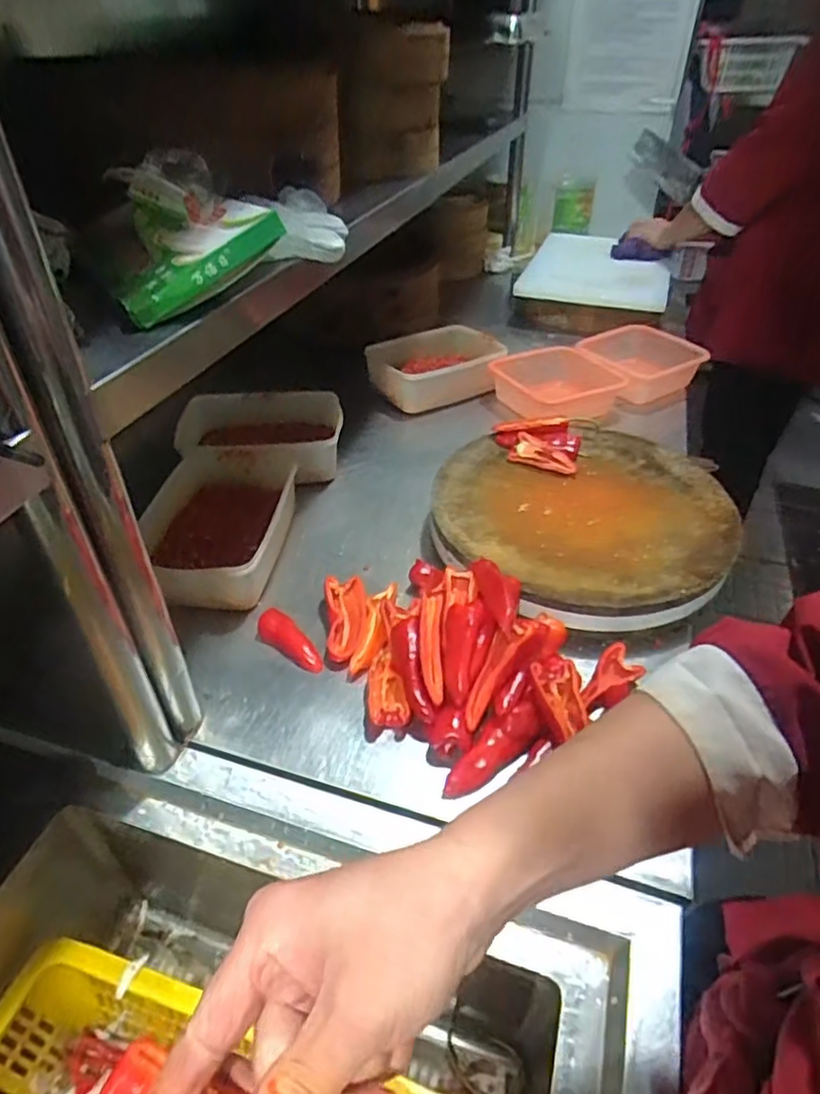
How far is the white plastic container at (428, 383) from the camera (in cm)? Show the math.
Edge pixels: (371, 384), (507, 350)
Physical size ≈ 28.4 cm
Apparent size = √((507 − 371)² + (384 − 350)²) = 140 px
Focal length ≈ 640 px
Depth = focal length × physical size ÷ apparent size = 640 × 28.4 ÷ 140 = 129.8 cm
